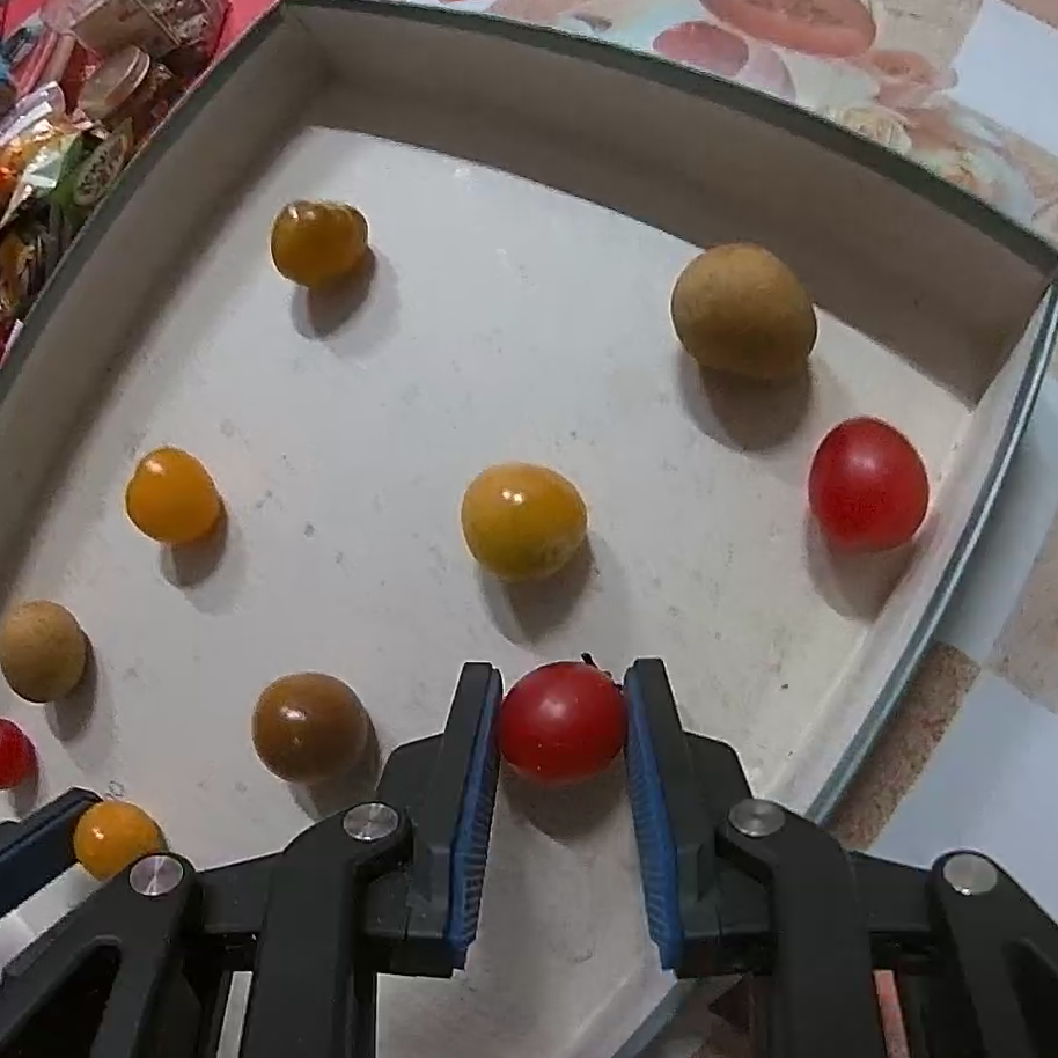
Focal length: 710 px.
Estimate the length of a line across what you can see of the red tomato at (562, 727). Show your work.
True size ~ 2.1 cm
Endpoints: (550, 663), (573, 784)
Apparent size = sqrt((573 - 550)**2 + (784 - 663)**2) = 123 px
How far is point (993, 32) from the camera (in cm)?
14.6
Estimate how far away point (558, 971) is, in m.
0.119
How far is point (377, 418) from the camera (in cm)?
15.2
